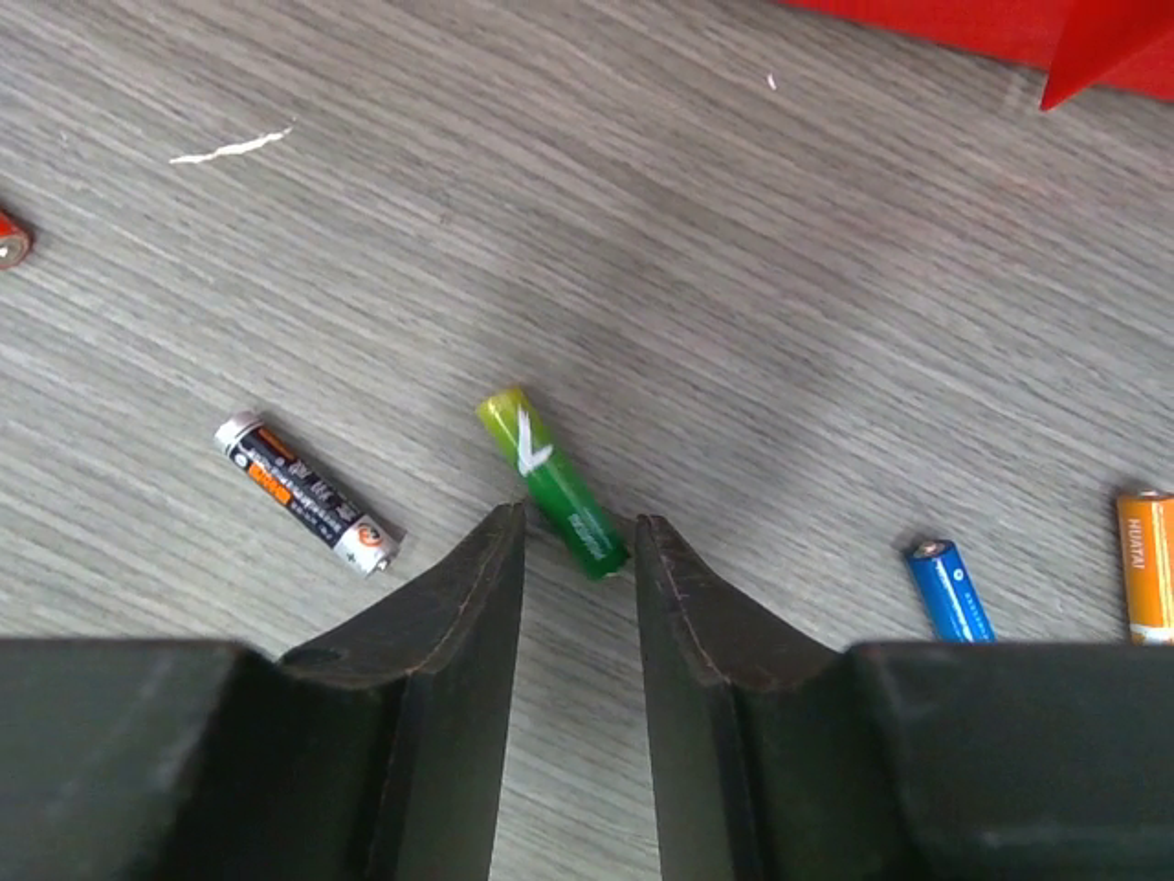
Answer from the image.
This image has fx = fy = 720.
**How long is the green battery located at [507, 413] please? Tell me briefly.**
4.4 centimeters end to end.

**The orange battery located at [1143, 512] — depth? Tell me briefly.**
14.1 centimeters from the camera.

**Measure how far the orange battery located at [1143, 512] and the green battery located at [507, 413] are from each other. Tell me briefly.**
Just about 12.8 centimeters.

